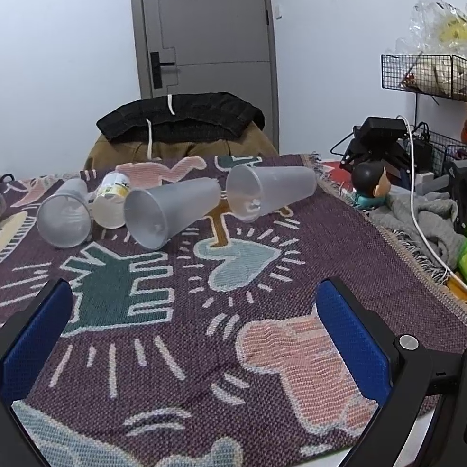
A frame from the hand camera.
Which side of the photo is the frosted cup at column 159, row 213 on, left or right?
left

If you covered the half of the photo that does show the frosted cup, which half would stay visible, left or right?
right

